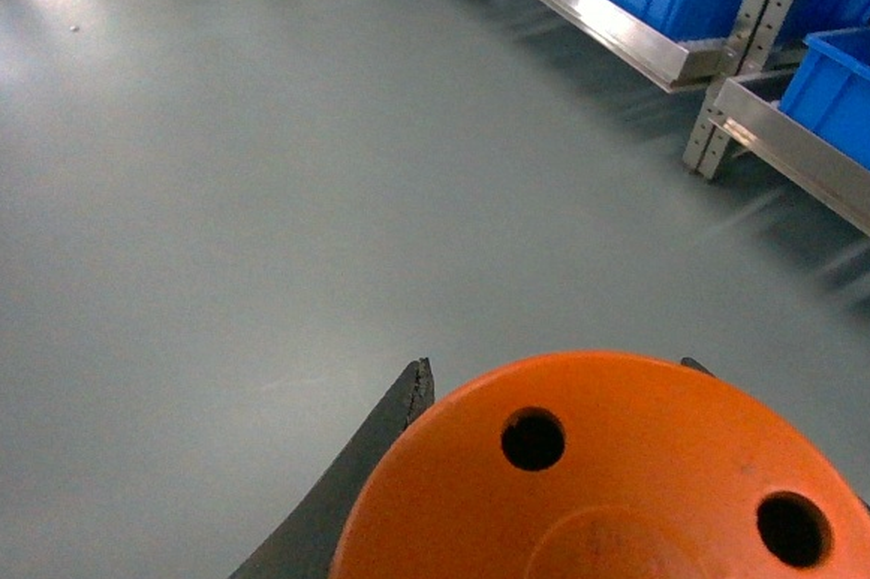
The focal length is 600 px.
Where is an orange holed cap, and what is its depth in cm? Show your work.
Pixel: (590, 483)
Edge pixels: (367, 484), (845, 484)
Size in the image = 845 - 367 = 478 px
Physical size: about 5.5 cm
Distance = focal length * physical size / size in the image = 600 * 5.5 / 478 = 6.9 cm
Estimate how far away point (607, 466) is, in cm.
7.0
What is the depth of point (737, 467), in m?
0.069
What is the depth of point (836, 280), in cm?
142.3
